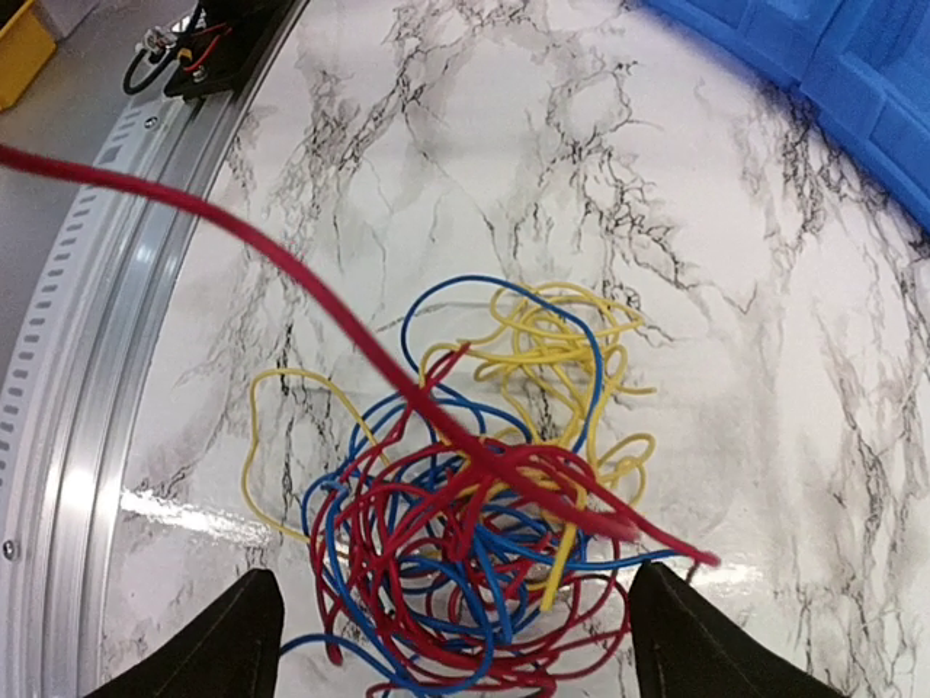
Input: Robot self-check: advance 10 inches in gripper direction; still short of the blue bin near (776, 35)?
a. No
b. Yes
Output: a.
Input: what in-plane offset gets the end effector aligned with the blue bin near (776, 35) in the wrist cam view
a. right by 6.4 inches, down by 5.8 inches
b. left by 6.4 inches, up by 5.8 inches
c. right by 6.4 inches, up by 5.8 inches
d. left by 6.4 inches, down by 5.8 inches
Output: c.
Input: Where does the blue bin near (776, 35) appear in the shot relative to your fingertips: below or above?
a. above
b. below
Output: a.
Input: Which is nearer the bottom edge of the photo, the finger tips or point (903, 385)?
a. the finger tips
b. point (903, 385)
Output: a.
